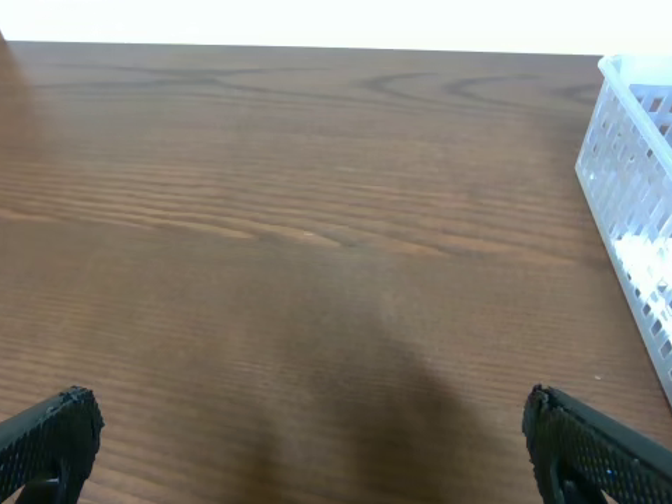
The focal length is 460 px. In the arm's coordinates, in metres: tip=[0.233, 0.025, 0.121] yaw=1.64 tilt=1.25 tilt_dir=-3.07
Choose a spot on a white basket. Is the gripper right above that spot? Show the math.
White basket: at (665, 151)
Going straight down, the gripper lands: below the image
Gap right in the image ≈ 0.185 m
Gap up in the image ≈ 0.160 m
Image right, in the arm's axes = (cos(yaw), sin(yaw)) = (cos(1.64), sin(1.64)) = (-0.069, 0.998)
Image up, in the arm's axes = (-sin(yaw), cos(yaw)) = (-0.998, -0.069)
Move = gap right * image right + gap up * image up = 0.185 * (-0.069, 0.998) + 0.160 * (-0.998, -0.069) = (-0.172, 0.174) m
Target = tip + move = (0.233, 0.025) + (-0.172, 0.174) = (0.061, 0.199) m
Distance to move = sqrt((-0.172)^2 + 0.174^2) = 0.245 m
Lined up (within 0.02 m)? 0.245 >= 0.02, so no
